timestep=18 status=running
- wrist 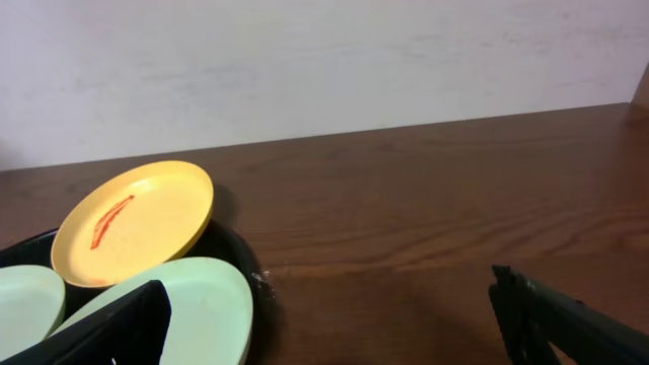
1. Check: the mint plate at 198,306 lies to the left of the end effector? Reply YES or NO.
YES
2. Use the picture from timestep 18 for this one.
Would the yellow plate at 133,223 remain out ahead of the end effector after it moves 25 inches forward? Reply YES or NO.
NO
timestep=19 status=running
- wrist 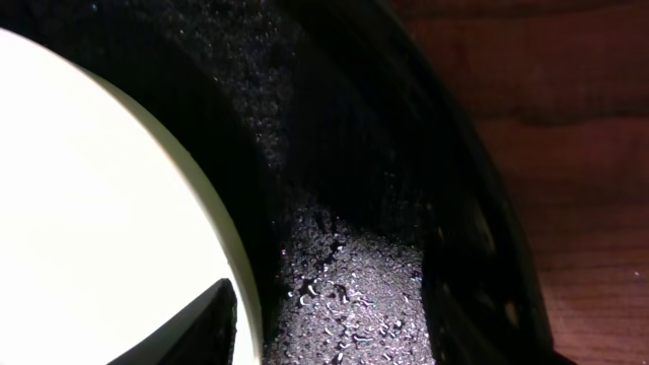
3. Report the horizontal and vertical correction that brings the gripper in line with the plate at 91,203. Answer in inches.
3.3 left and 0.6 up
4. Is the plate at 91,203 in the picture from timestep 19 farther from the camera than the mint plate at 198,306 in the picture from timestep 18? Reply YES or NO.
NO
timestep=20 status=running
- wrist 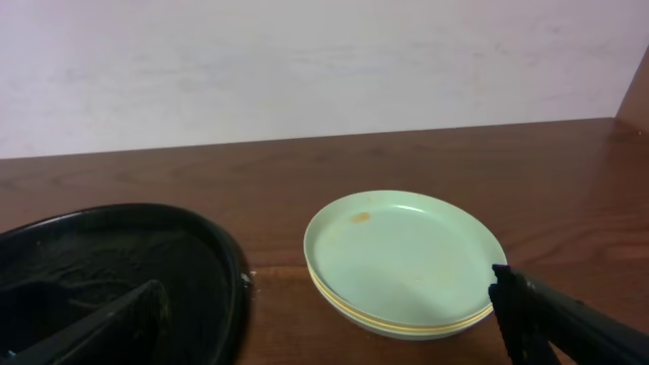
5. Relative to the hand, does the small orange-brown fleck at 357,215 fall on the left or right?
right
